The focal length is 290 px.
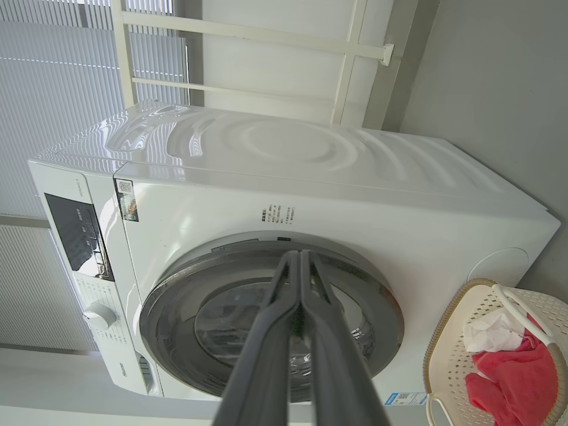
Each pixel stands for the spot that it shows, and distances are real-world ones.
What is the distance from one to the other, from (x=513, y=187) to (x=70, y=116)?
169.4 centimetres

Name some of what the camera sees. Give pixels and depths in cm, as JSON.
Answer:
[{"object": "black control panel", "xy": [77, 236], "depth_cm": 46.2}, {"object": "round white dial", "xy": [100, 316], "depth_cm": 54.3}]

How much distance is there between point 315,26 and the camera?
119.9 cm

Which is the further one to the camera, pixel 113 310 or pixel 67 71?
pixel 67 71

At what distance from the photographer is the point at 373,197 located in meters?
0.441

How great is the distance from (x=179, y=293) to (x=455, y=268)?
0.454 meters

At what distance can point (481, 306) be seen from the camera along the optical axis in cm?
47.5

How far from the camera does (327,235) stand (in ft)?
1.428

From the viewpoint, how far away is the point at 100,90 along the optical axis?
1329mm

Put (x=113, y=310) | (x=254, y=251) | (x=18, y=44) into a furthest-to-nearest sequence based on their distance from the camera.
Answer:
(x=18, y=44) > (x=113, y=310) > (x=254, y=251)

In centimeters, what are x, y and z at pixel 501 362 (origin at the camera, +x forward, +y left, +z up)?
(43.0, -35.0, -24.1)

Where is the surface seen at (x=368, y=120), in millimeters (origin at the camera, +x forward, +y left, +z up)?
(1294, -367, 402)

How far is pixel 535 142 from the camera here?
1.818 ft

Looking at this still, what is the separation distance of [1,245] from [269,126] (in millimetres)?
1854

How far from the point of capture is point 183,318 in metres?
0.502

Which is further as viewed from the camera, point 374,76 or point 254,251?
point 374,76

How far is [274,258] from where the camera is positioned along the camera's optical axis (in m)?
0.424

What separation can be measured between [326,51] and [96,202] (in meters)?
1.101
